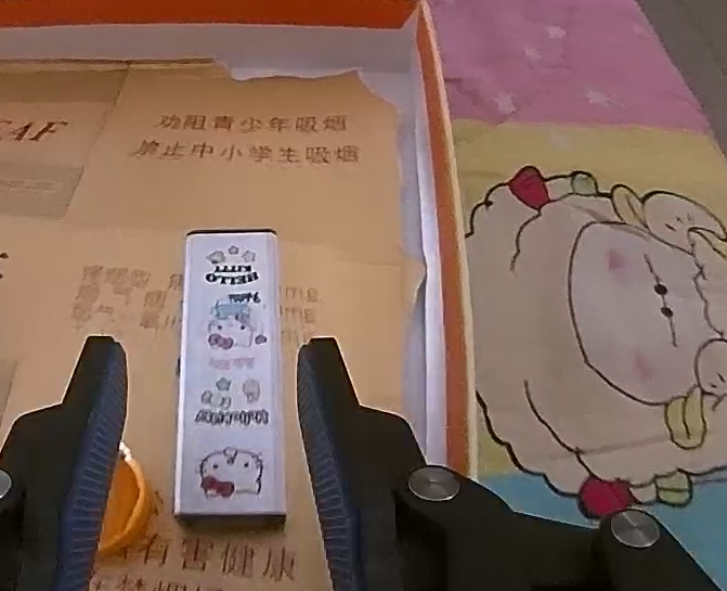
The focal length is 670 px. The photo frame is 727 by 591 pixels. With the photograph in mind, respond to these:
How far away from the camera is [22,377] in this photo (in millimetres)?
160

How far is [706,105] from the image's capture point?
3.565ft

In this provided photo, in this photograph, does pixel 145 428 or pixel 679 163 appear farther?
pixel 679 163

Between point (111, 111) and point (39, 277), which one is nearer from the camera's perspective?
point (39, 277)

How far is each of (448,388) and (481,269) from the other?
5.7 cm

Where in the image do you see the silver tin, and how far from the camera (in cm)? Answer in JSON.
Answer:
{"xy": [235, 380], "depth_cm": 15.6}

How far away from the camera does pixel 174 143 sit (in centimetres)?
21.1

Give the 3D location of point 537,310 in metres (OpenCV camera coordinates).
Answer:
(0.051, 0.006, 0.192)

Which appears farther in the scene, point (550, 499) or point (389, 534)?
point (550, 499)

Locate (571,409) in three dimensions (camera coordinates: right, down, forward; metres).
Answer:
(0.057, 0.032, 0.175)

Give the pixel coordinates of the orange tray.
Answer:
(430,136)

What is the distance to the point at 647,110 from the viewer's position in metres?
0.25

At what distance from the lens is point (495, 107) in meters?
0.24

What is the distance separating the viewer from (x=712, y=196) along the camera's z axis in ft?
0.73

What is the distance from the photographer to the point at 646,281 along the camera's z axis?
20.0 cm

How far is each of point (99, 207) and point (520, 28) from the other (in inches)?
7.60

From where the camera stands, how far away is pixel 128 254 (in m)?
0.18

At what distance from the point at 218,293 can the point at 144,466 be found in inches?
1.88

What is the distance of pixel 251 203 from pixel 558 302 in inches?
3.82
